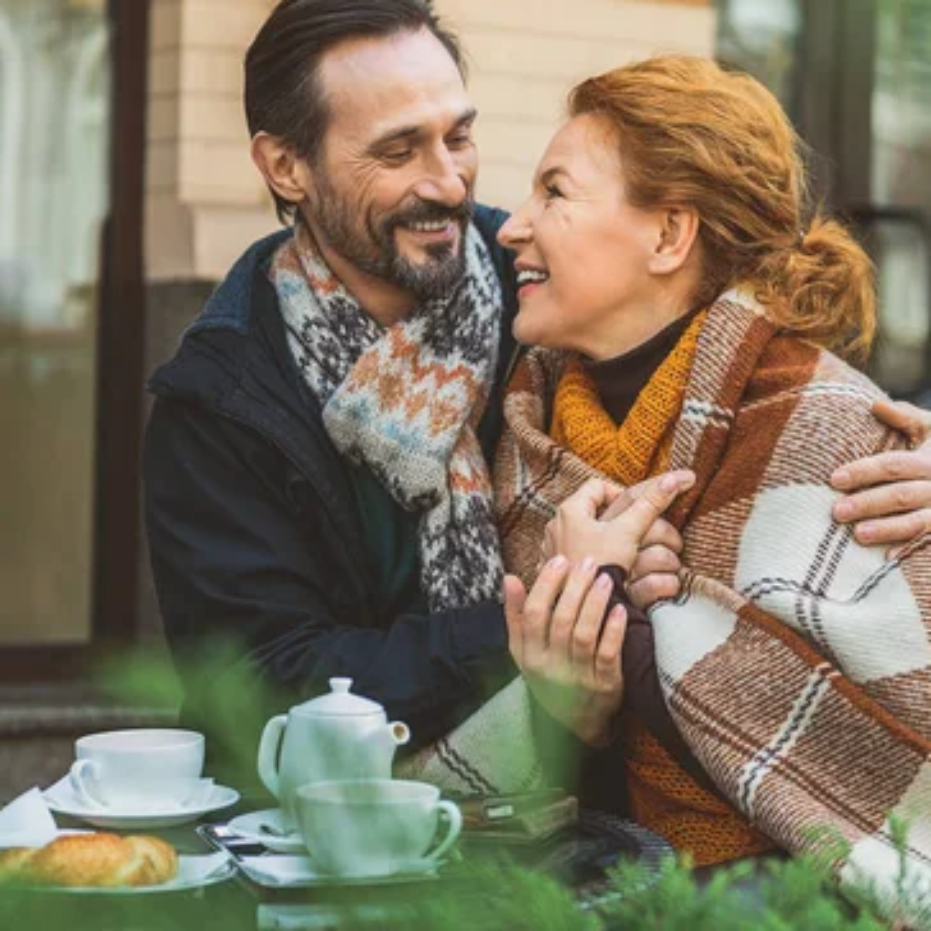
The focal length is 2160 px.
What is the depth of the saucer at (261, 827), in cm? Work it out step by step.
Edges: (229, 819), (303, 848)
Actual size ≈ 7.3 cm
Size in the image = √((303 − 229)² + (848 − 819)²) = 79 px
Depth = focal length × actual size / size in the image = 2160 × 7.3 / 79 = 199.6 cm
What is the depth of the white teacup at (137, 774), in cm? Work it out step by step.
Edges: (69, 769), (203, 769)
Actual size ≈ 12.8 cm
Size in the image = 203 − 69 = 134 px
Depth = focal length × actual size / size in the image = 2160 × 12.8 / 134 = 206.3 cm
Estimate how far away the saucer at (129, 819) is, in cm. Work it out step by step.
Edges: (44, 800), (240, 800)
Actual size ≈ 18.5 cm
Size in the image = 240 − 44 = 196 px
Depth = focal length × actual size / size in the image = 2160 × 18.5 / 196 = 203.9 cm
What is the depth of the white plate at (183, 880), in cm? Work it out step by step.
Edges: (31, 888), (233, 870)
Actual size ≈ 15.9 cm
Size in the image = √((233 − 31)² + (888 − 870)²) = 203 px
Depth = focal length × actual size / size in the image = 2160 × 15.9 / 203 = 169.2 cm
